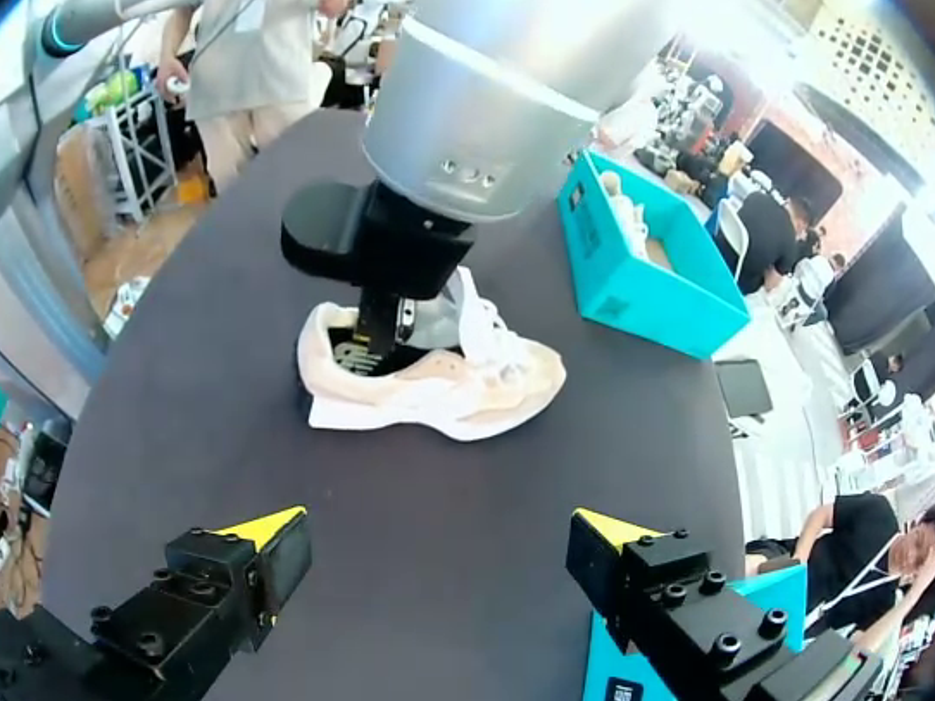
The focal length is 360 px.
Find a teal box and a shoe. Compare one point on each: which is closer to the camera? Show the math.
Teal box: pixel (689, 308), depth ≈ 46.2 cm
Shoe: pixel (471, 391), depth ≈ 33.5 cm
Depths: 33.5 < 46.2
Closer: shoe
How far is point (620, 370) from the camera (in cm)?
49.4
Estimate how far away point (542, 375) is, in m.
0.375
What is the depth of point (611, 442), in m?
0.430
